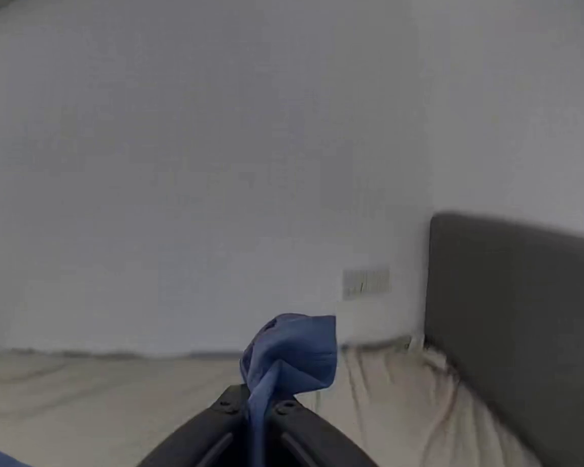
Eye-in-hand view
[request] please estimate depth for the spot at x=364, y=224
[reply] 99.5cm.
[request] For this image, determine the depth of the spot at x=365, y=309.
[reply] 103.6cm.
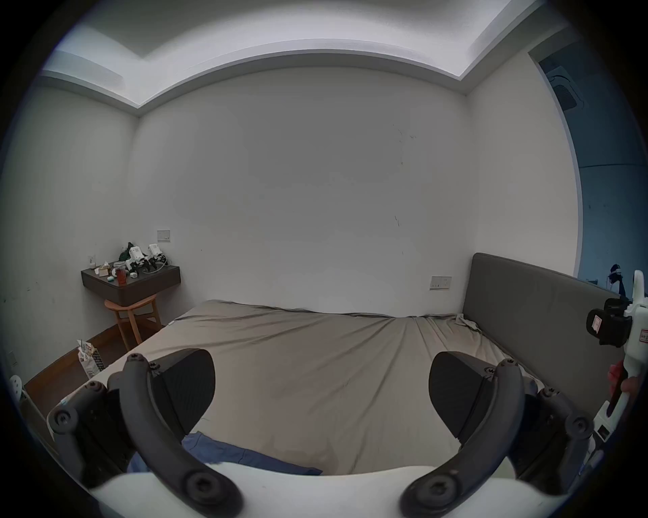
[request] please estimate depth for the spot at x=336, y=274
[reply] 123.8cm.
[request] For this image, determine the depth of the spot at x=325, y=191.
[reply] 115.1cm.
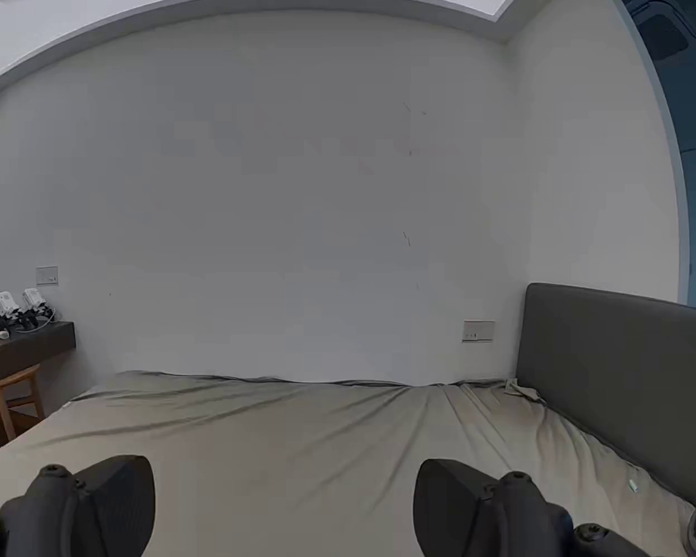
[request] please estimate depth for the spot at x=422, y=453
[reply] 83.4cm.
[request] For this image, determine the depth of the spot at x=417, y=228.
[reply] 139.3cm.
